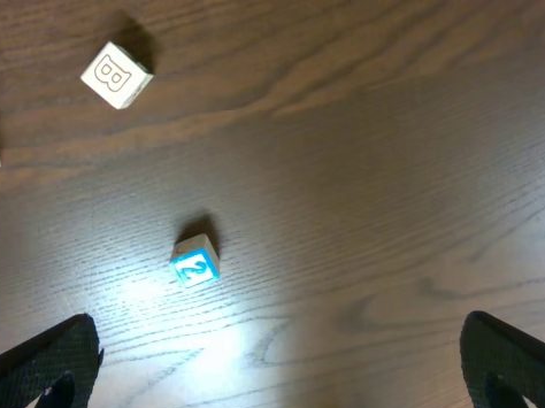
[request] Sideways, where's the block @ 114,75 compared to the fingertips? Reply in plain English.
[reply] Looks like 10.2 cm to the left.
[request] I'm the arm. In my wrist camera, how far is the block @ 114,75 above or below where I'm pointing? Reply in plain English.
[reply] I'd say 4.8 cm up.
[request] What's the approach distance from the fingertips to the block @ 114,75? Reply in plain English.
[reply] Around 17.6 cm forward.
